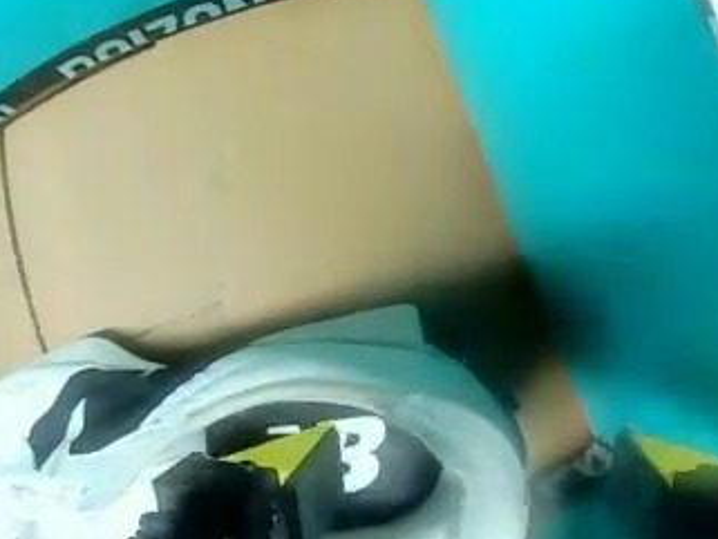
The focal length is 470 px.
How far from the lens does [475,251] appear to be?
213mm

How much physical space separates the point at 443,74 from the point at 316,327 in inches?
5.24

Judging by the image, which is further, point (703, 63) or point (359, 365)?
point (359, 365)

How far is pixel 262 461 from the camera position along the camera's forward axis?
95 millimetres

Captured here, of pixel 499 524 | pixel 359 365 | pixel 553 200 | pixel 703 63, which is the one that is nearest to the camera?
pixel 703 63

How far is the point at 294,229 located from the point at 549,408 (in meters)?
0.148

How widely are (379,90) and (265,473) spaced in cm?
18.1

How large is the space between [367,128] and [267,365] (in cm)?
12.8

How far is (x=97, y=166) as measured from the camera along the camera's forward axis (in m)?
0.211

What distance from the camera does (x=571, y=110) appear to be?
13.0 cm

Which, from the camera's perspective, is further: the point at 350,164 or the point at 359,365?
the point at 350,164

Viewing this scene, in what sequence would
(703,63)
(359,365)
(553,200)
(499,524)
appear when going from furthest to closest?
(553,200) > (359,365) > (499,524) > (703,63)

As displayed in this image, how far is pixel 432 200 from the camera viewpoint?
0.213 metres

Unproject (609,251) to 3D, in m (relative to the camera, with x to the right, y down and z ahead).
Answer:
(0.082, -0.006, 0.140)

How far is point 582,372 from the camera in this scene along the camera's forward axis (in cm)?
19.7

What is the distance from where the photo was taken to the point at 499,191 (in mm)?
213

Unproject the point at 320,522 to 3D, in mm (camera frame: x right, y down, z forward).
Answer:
(-12, 59, 101)

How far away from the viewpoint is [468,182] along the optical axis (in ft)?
0.702

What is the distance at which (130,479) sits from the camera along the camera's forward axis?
0.127 m

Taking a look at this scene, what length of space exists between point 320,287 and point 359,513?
0.098 meters

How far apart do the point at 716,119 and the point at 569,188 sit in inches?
3.02

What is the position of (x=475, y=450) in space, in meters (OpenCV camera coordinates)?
(0.026, 0.044, 0.105)
